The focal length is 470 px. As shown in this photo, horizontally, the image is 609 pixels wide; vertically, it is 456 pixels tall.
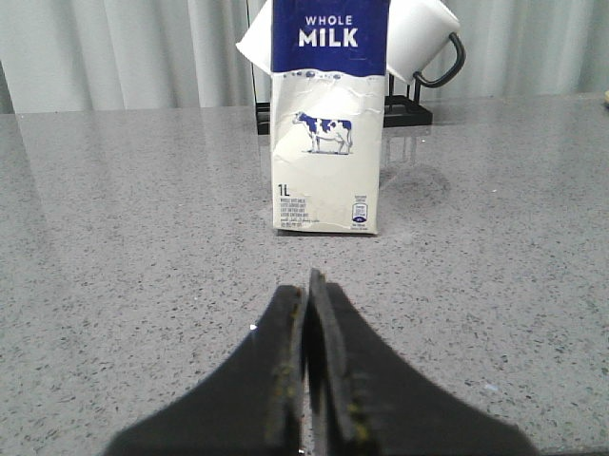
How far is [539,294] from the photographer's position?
262mm

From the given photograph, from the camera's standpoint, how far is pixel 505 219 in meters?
0.348

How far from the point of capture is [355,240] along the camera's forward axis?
0.325 m

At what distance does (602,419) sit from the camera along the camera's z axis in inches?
7.31

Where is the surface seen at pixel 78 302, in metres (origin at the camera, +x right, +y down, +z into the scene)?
(-0.128, 0.053, 0.268)

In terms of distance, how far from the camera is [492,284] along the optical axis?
0.894ft

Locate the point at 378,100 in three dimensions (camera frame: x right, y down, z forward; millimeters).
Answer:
(45, -67, 288)

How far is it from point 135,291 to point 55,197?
191 millimetres

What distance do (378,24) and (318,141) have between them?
0.253ft

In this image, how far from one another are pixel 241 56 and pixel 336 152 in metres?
0.493

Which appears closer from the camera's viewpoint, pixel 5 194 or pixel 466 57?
pixel 5 194

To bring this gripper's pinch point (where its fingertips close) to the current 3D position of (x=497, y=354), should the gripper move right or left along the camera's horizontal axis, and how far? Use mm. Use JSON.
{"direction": "right", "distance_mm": 90}

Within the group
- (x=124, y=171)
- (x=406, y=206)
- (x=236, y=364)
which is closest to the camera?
(x=236, y=364)

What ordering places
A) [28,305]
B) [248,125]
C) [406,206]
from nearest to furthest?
[28,305] → [406,206] → [248,125]

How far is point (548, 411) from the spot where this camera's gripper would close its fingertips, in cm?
13.2

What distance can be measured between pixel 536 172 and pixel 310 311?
0.401 m

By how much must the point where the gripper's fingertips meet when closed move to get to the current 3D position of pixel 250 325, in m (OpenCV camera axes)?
(-0.028, 0.028, 0.128)

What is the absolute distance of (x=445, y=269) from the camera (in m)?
0.289

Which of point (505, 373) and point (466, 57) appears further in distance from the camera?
point (466, 57)

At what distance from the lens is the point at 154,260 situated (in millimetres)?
309

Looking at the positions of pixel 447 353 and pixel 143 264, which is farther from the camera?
pixel 143 264

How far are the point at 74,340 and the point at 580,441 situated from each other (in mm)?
228

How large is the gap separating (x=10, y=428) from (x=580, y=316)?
268 mm

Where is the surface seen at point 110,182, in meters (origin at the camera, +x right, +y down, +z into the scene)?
(-0.183, -0.025, 0.445)

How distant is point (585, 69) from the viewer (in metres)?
0.758

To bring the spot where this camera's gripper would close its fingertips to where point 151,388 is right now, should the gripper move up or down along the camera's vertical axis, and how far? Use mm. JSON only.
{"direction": "down", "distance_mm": 46}

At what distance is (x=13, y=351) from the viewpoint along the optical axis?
0.763 ft
